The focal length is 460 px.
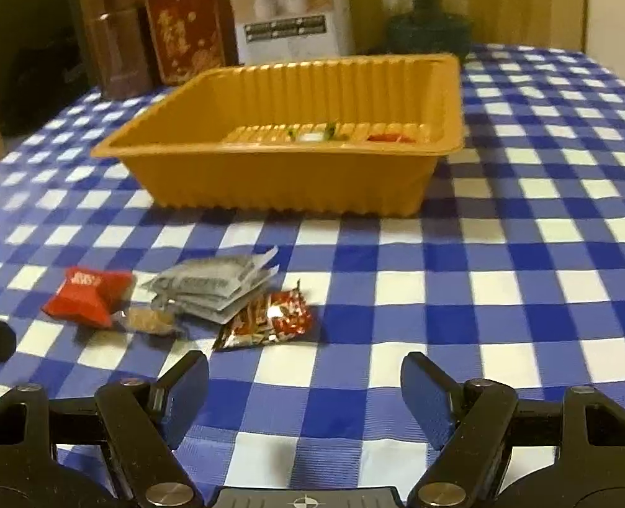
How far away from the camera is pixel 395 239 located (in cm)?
29.7

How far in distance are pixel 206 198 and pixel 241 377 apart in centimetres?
16.9

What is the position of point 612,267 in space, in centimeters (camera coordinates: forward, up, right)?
(24.6, -0.9, 18.6)

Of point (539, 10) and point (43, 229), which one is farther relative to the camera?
point (539, 10)

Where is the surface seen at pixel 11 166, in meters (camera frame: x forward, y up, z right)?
(0.498, 0.111, -0.386)

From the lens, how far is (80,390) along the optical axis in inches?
8.76

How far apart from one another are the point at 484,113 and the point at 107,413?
0.462 metres

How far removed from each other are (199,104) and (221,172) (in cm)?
16.8

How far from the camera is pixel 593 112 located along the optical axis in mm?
433

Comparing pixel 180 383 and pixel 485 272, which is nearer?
pixel 180 383

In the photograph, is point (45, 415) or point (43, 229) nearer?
point (45, 415)

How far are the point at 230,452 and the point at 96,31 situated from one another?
0.643 metres

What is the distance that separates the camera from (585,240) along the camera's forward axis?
27.0 cm

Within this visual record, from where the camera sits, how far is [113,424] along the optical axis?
7.4 cm

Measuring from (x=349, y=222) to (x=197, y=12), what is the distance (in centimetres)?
45.0

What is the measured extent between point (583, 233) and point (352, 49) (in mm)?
474

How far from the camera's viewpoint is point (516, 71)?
1.814 ft

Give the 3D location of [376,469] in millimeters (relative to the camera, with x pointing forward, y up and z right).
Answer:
(174, -88, 26)

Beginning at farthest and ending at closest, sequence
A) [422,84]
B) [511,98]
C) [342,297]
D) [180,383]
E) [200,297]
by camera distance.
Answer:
1. [511,98]
2. [422,84]
3. [342,297]
4. [200,297]
5. [180,383]

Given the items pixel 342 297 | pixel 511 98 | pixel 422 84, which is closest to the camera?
pixel 342 297

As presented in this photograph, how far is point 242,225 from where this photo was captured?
33.2 centimetres

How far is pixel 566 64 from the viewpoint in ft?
1.875

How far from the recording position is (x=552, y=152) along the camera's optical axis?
1.207 ft
